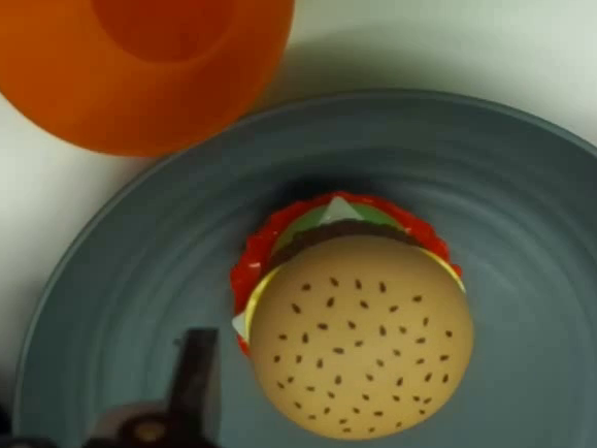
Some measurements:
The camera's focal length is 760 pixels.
In which direction, right or left, would the gray plate @ x=562, y=236 travel across the frame if it were brought toward the middle?

left

To centre the gray plate @ x=562, y=236 in view, should the wrist camera pan right or left?

right

